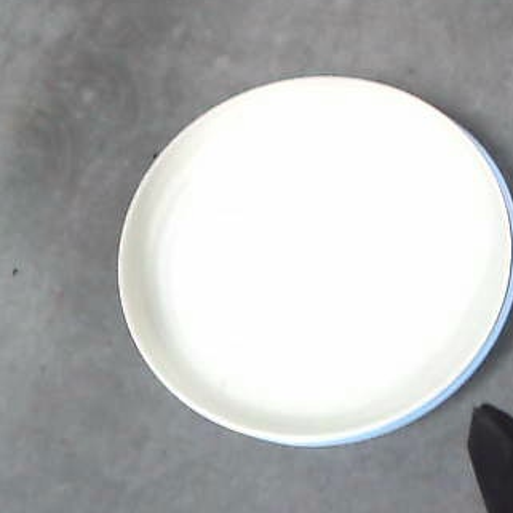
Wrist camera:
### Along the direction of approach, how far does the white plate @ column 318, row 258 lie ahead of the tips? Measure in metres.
Around 0.265 meters.

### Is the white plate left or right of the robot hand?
Right.

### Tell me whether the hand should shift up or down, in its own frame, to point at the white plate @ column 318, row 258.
Down.

